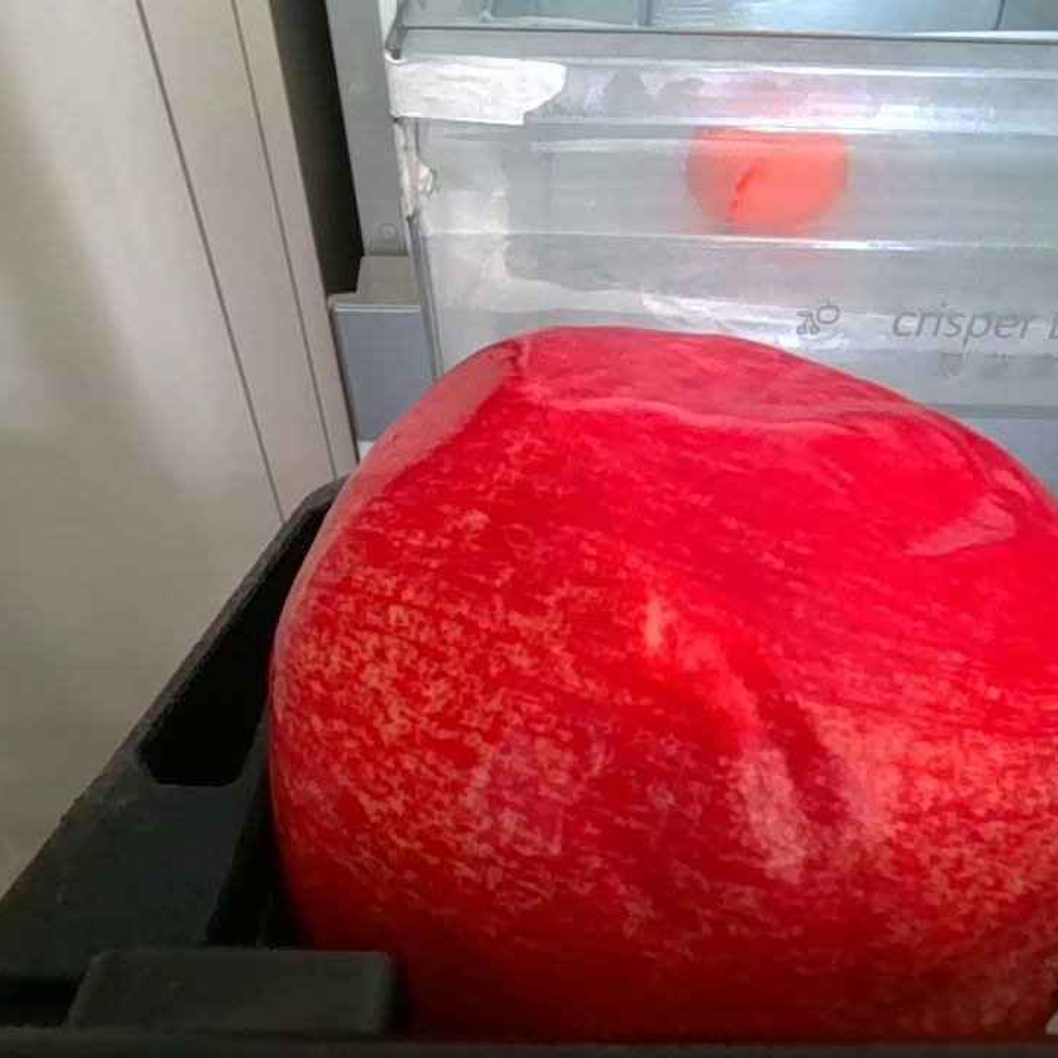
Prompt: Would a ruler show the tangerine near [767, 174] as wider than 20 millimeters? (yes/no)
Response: Yes

